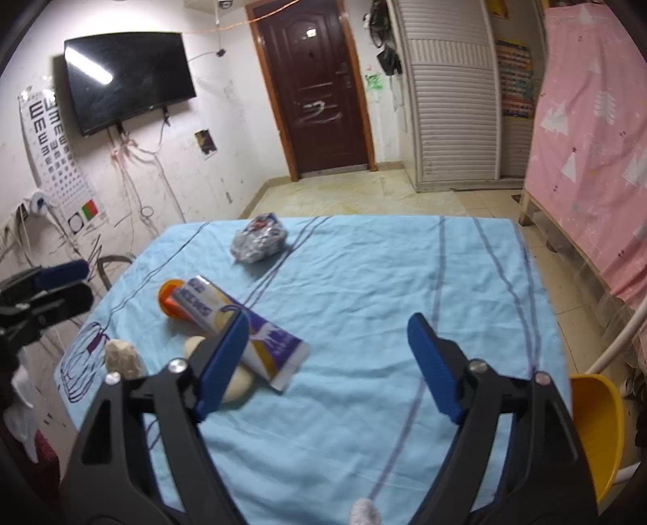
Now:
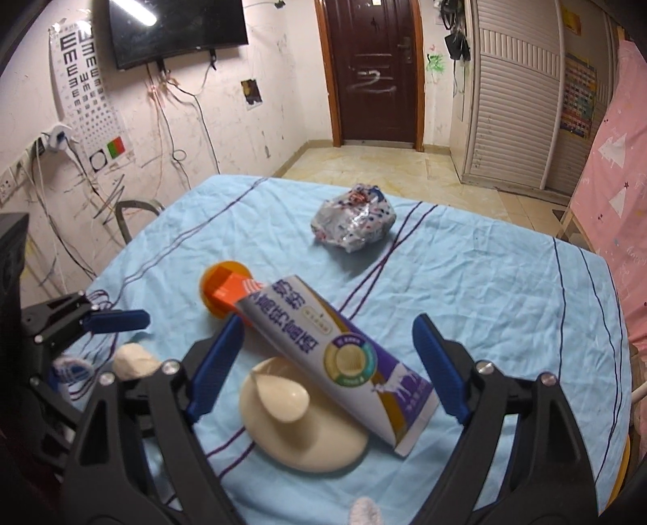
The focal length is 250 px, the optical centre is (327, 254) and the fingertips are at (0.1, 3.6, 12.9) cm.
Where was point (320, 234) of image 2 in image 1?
[237, 256]
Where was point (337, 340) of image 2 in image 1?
[223, 308]
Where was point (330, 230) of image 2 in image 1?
[242, 251]
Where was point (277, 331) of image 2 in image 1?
[191, 307]
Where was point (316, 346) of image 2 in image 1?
[211, 312]
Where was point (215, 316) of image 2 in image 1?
[172, 318]
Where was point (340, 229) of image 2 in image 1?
[245, 248]
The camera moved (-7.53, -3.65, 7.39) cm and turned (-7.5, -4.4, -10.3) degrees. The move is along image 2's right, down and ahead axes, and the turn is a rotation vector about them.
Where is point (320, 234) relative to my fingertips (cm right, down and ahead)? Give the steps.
Same point in image 1: (237, 256)
Lens distortion: too large to triangulate
Estimated depth ≈ 21.7 cm
Right of the camera = (x - centre x) × depth / focal length = (320 - 327) × 21.7 / 250 = -0.6 cm
Down from the camera = (y - centre y) × depth / focal length = (234 - 254) × 21.7 / 250 = -1.7 cm
Offset = (right, down, depth) - fingertips = (-0.6, -1.7, 21.7) - (0.1, 3.6, 12.9) = (-0.7, -5.3, 8.8) cm
Between the fingers? no
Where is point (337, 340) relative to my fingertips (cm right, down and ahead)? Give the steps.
Same point in image 1: (223, 308)
Lens distortion: too large to triangulate
Estimated depth ≈ 11.3 cm
Right of the camera = (x - centre x) × depth / focal length = (337 - 327) × 11.3 / 250 = 0.5 cm
Down from the camera = (y - centre y) × depth / focal length = (340 - 254) × 11.3 / 250 = 3.9 cm
Offset = (right, down, depth) - fingertips = (0.5, 3.9, 11.3) - (0.1, 3.6, 12.9) = (0.4, 0.3, -1.6) cm
Between the fingers? yes
